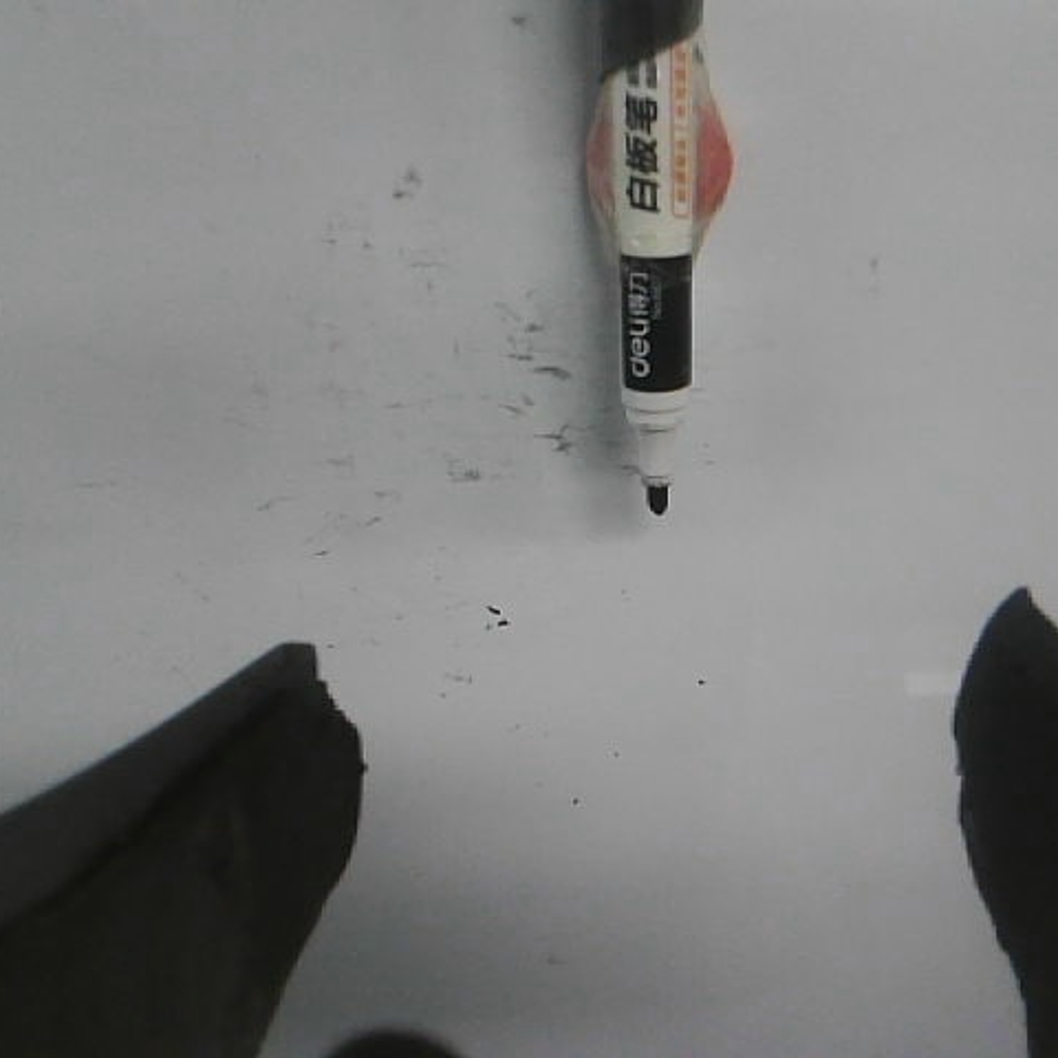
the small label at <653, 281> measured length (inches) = 1.0
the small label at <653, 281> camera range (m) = 0.212
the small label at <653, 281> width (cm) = 1.4
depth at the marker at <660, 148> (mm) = 205
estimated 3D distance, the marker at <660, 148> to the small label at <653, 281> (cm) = 2.5
